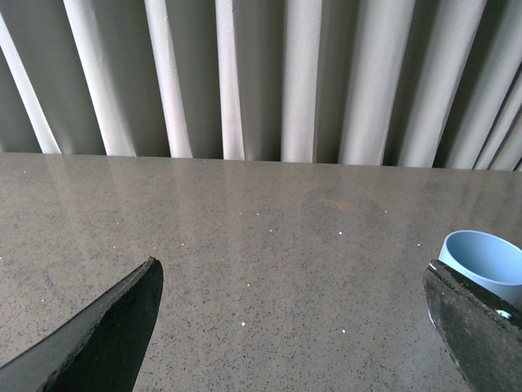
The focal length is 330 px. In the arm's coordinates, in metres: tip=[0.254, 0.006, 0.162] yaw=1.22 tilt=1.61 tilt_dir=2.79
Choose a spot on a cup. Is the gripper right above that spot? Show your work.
Cup: pixel (484, 257)
Where the gripper would land: below the picture
Offset right in the picture ≈ 0.234 m
Offset up in the picture ≈ 0.194 m
Picture right, in the arm's axes = (cos(yaw), sin(yaw)) = (cos(1.22), sin(1.22)) = (0.344, 0.939)
Picture up, in the arm's axes = (-sin(yaw), cos(yaw)) = (-0.939, 0.344)
Move = offset right * picture right + offset up * picture up = 0.234 * (0.344, 0.939) + 0.194 * (-0.939, 0.344) = (-0.102, 0.286) m
Target = tip + move = (0.254, 0.006) + (-0.102, 0.286) = (0.152, 0.292) m
Length of the move = sqrt((-0.102)^2 + 0.286^2) = 0.304 m
Lined up (within 0.02 m)? 0.304 >= 0.02, so no
